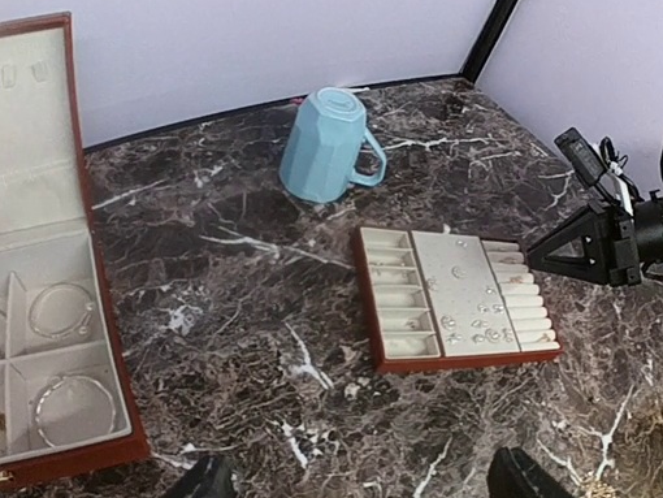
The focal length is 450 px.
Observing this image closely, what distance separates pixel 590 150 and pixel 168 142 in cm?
45.6

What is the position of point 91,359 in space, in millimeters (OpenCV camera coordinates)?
(-186, 86, 305)

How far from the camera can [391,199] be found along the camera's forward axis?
0.54 m

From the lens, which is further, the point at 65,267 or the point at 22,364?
the point at 65,267

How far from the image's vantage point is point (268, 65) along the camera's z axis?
573mm

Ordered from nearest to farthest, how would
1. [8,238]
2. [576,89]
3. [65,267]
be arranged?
[8,238]
[65,267]
[576,89]

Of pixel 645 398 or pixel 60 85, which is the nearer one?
pixel 60 85

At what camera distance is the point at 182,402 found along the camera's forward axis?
1.065 ft

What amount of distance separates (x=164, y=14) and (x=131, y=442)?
418mm

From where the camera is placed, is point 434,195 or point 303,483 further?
point 434,195

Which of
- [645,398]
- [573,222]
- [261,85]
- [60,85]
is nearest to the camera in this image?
[60,85]

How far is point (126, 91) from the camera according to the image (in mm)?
461

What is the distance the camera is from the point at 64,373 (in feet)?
0.98

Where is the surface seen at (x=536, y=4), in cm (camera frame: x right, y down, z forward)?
(40.1, -48.4, 72.7)

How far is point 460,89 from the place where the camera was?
80.0 cm

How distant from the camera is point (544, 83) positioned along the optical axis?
78.5 centimetres

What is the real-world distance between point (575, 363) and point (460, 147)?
36.7cm

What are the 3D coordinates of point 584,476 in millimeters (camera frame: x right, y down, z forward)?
(249, 229, 356)

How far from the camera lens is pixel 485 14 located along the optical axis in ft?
2.55

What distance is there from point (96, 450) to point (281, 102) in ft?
1.67

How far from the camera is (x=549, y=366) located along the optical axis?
43.5 centimetres

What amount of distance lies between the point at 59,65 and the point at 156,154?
0.749ft

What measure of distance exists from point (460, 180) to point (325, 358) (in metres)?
0.35
